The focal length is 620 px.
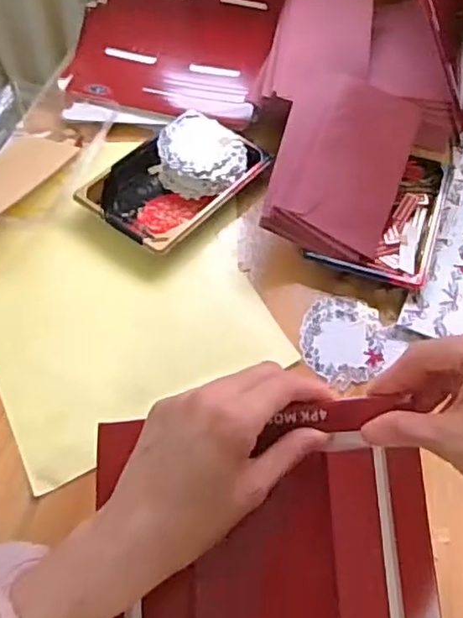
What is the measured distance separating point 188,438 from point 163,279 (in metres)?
0.235

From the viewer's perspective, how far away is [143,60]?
697 mm

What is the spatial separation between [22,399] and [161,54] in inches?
16.79

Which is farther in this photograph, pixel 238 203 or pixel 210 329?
pixel 238 203

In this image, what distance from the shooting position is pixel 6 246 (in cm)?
56.1

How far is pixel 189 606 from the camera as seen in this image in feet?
1.228

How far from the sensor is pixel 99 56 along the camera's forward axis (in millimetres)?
695

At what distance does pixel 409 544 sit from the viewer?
0.360m

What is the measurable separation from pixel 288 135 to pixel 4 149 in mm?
289

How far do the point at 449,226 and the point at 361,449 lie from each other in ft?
0.925

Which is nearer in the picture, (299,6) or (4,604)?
(4,604)

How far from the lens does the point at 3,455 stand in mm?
481

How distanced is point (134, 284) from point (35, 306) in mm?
80

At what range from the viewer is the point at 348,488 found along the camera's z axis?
1.216 ft

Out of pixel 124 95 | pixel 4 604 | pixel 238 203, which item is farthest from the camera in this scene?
pixel 124 95

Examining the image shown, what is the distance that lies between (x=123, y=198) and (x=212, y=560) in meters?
0.354

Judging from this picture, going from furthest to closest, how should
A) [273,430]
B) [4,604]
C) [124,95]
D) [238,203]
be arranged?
[124,95]
[238,203]
[273,430]
[4,604]

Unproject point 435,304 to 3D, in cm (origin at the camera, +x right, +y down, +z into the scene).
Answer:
(17.8, -0.6, 51.7)

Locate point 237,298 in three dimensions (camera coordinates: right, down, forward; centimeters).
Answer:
(0.9, -1.2, 54.0)

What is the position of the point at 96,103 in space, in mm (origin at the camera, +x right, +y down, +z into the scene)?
(-136, -215, 639)

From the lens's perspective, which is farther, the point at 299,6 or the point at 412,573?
the point at 299,6

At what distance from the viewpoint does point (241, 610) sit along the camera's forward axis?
374 millimetres

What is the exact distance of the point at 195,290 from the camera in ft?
1.791
